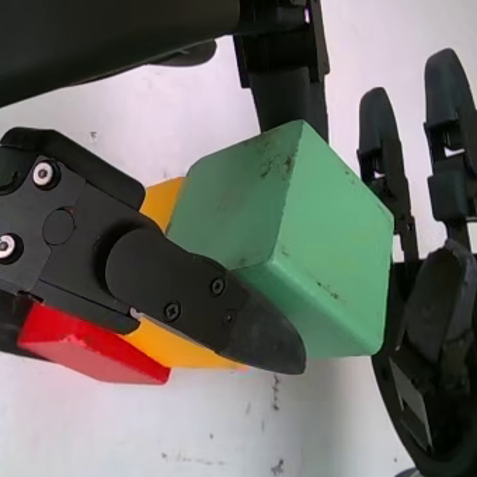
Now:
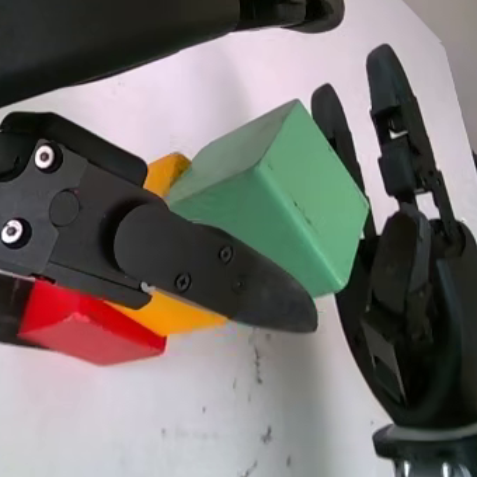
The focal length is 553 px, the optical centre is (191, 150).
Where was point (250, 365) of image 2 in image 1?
[267, 390]
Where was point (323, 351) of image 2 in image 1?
[348, 379]
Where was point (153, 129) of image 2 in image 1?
[189, 129]
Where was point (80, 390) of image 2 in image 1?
[80, 407]
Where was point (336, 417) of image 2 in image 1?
[355, 450]
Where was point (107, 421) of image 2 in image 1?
[105, 441]
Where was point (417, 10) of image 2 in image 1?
out of view
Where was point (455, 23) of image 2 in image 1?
out of view
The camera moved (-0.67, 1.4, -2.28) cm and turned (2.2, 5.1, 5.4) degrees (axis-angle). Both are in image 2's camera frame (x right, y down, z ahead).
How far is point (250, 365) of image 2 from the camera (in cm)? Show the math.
In image 1: (267, 390)
Lens distortion: small
With the camera's turn undone = (267, 390) rotated by (-2.2, -5.1, -5.4) degrees = (242, 407)
Disparity in y = 407 - 365 = 42 px
Pixels from centre = 407 - 150 = 257 px
Depth = (focal length * move down - pixels from centre * move ahead) / disparity = (553 * 1.4 - 257 * (-2.28)) / 42 = (774.2 - (-585.96)) / 42 = 1360.16 / 42 = 32.4 cm
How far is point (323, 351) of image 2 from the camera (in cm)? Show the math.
In image 1: (348, 379)
Lens distortion: small
With the camera's turn undone = (348, 379) rotated by (-2.2, -5.1, -5.4) degrees = (320, 385)
Disparity in y = 385 - 351 = 34 px
Pixels from centre = 385 - 150 = 235 px
Depth = (focal length * move down - pixels from centre * move ahead) / disparity = (553 * 1.4 - 235 * (-2.28)) / 34 = (774.2 - (-535.8)) / 34 = 1310 / 34 = 38.5 cm
